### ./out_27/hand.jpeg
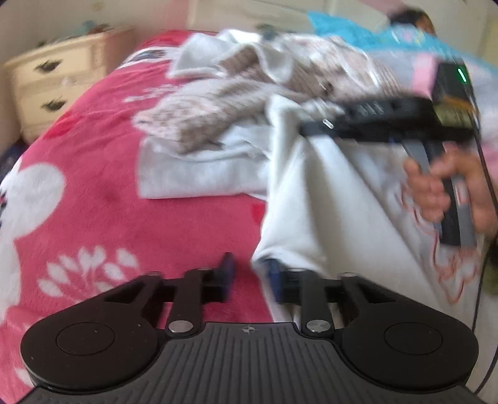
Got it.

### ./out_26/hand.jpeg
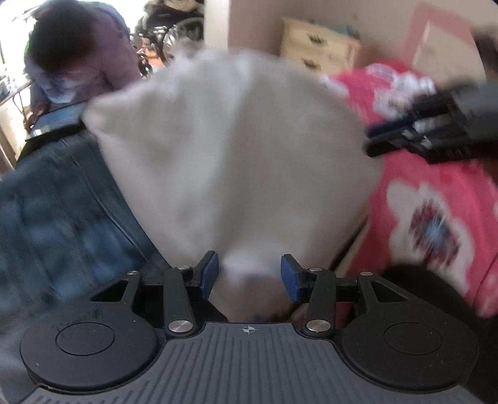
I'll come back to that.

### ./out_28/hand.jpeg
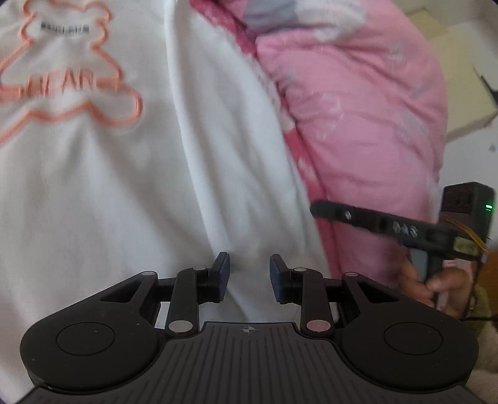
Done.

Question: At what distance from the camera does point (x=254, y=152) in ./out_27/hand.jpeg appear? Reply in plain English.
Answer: The z-distance from the camera to point (x=254, y=152) in ./out_27/hand.jpeg is 21.8 centimeters.

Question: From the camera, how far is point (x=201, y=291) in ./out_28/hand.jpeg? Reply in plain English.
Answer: Point (x=201, y=291) in ./out_28/hand.jpeg lies at roughly 9.8 centimeters from the camera.

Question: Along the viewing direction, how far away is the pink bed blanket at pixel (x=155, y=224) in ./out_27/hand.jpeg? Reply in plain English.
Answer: By my estimate, the pink bed blanket at pixel (x=155, y=224) in ./out_27/hand.jpeg is 16.6 centimeters from the camera.

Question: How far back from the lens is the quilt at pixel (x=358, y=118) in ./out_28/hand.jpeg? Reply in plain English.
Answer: The z-distance from the camera to the quilt at pixel (x=358, y=118) in ./out_28/hand.jpeg is 30.4 centimeters.

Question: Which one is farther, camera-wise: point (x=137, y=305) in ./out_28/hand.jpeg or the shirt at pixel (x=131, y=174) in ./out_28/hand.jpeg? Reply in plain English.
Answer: Of point (x=137, y=305) in ./out_28/hand.jpeg and the shirt at pixel (x=131, y=174) in ./out_28/hand.jpeg, the more remote from the camera is the shirt at pixel (x=131, y=174) in ./out_28/hand.jpeg.

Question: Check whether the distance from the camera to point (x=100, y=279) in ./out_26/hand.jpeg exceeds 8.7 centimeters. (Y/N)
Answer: Y

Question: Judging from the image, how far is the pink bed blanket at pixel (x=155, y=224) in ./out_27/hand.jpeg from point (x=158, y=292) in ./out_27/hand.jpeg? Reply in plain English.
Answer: The pink bed blanket at pixel (x=155, y=224) in ./out_27/hand.jpeg and point (x=158, y=292) in ./out_27/hand.jpeg are 9.5 centimeters apart.

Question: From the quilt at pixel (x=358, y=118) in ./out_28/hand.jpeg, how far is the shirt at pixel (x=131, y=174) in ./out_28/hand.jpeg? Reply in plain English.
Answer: A string stretched from the quilt at pixel (x=358, y=118) in ./out_28/hand.jpeg to the shirt at pixel (x=131, y=174) in ./out_28/hand.jpeg would measure 31.2 centimeters.

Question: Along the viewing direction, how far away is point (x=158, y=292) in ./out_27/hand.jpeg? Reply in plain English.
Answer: Point (x=158, y=292) in ./out_27/hand.jpeg lies at roughly 8.0 centimeters from the camera.

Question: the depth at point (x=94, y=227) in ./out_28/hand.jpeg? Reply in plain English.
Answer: Seen from the camera, point (x=94, y=227) in ./out_28/hand.jpeg lies at a depth of 10.7 centimeters.

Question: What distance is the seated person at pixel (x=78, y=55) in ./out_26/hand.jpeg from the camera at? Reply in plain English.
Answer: The seated person at pixel (x=78, y=55) in ./out_26/hand.jpeg is at a depth of 40.2 centimeters.

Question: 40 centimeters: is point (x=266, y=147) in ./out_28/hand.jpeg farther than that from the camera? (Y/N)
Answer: N

